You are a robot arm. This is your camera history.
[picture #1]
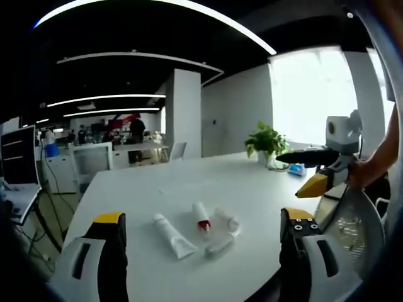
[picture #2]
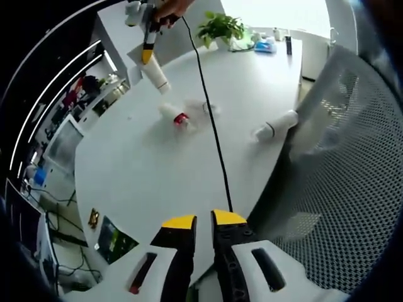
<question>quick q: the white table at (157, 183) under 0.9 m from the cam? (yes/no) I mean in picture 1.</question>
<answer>Yes.</answer>
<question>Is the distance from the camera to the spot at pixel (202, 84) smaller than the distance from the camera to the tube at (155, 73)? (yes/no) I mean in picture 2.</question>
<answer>No.</answer>
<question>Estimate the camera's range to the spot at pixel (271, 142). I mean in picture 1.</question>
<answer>Approximately 1.03 m.</answer>
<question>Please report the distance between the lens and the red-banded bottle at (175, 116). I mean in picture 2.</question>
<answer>Approximately 0.33 m.</answer>
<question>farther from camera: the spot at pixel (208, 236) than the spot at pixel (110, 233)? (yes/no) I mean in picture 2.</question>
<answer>No.</answer>
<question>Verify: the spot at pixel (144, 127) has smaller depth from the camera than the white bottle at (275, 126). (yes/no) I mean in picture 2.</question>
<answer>No.</answer>
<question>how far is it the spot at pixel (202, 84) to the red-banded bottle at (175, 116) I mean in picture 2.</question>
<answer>Approximately 0.25 m.</answer>
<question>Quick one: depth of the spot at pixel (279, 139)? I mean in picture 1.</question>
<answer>Approximately 1.03 m.</answer>
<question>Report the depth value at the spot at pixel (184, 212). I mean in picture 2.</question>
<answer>Approximately 0.22 m.</answer>
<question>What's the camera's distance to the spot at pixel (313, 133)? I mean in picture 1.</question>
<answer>Approximately 1.73 m.</answer>
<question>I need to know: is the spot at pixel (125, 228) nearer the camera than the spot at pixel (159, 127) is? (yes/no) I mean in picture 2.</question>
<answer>Yes.</answer>
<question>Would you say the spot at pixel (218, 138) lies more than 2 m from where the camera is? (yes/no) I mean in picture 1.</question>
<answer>Yes.</answer>
